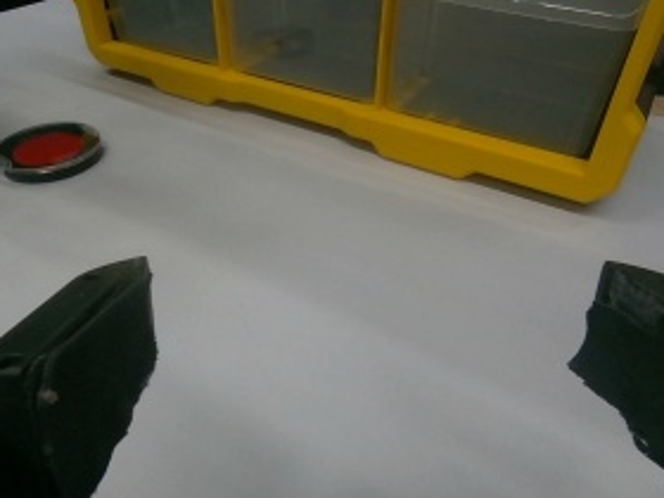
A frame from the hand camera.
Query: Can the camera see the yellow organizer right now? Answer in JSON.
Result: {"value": true}
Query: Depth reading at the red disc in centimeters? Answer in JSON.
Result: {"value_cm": 30.3}
